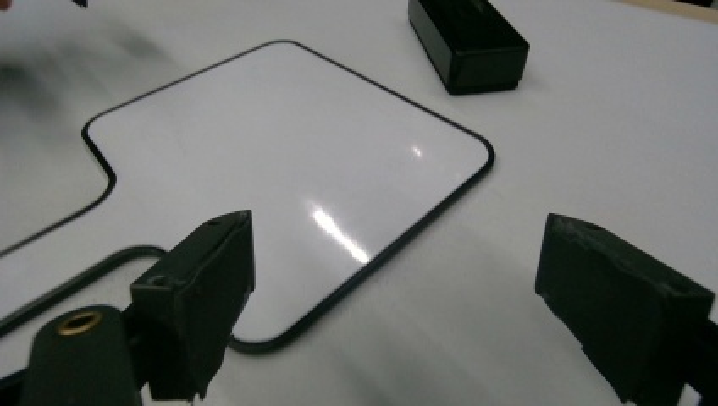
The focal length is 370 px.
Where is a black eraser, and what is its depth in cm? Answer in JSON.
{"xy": [474, 46], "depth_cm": 22.2}
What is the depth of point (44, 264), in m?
0.161
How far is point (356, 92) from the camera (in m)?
0.240
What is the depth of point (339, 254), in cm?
15.7
